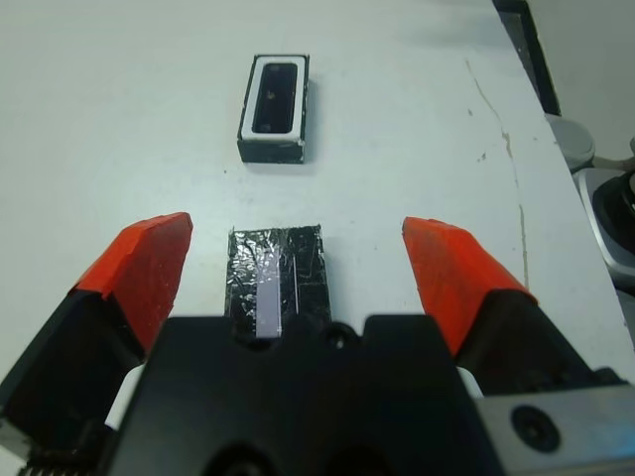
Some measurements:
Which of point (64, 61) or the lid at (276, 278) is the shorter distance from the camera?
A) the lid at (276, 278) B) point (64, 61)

A)

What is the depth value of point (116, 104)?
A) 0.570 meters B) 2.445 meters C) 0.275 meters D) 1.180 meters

C)

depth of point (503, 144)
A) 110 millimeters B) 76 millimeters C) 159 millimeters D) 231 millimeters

D)

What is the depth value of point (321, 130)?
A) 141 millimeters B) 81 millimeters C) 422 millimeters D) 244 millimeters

D)

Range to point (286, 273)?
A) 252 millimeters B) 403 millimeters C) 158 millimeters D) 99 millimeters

C)

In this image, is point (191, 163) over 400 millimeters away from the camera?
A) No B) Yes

A)

